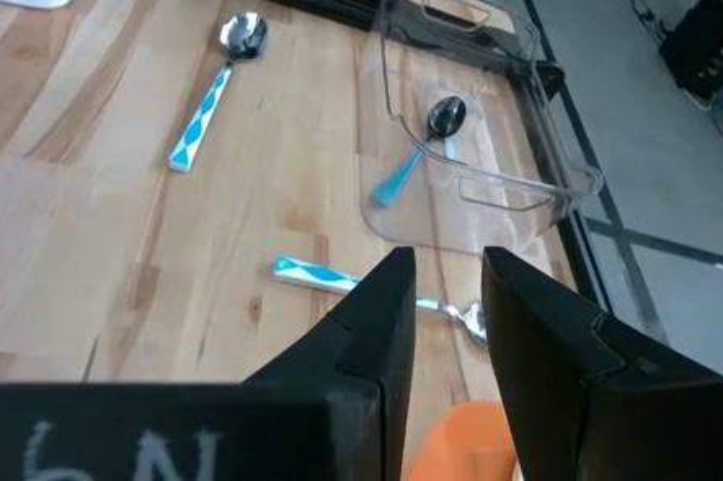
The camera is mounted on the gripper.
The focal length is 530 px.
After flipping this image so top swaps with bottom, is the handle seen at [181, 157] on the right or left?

left

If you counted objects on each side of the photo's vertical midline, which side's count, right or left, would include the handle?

left

